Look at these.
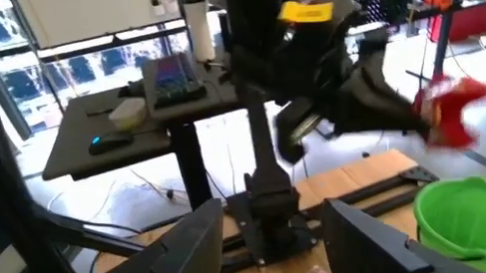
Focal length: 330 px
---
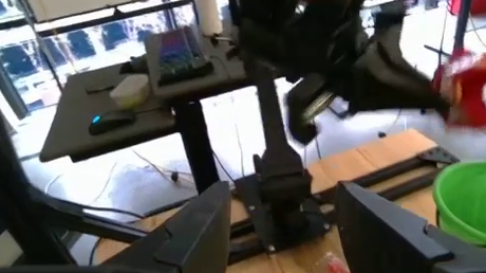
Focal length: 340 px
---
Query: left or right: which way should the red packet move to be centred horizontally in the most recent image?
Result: left
